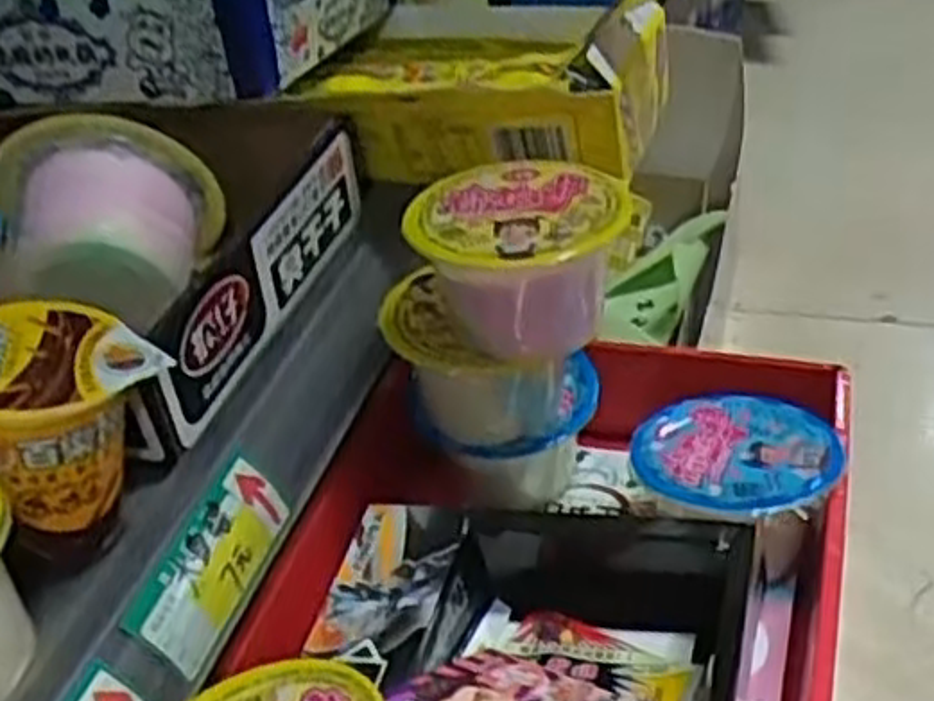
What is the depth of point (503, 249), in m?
0.475
